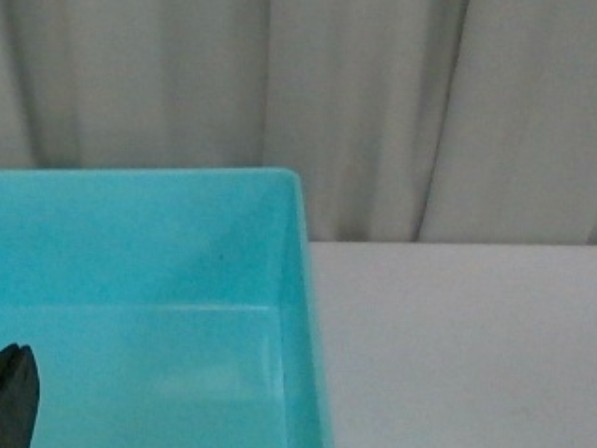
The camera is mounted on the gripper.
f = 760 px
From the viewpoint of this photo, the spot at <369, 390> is 0.451 m away.
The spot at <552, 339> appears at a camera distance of 0.496 m.
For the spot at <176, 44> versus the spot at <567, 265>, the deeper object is the spot at <567, 265>.
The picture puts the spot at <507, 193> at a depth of 0.546 m.
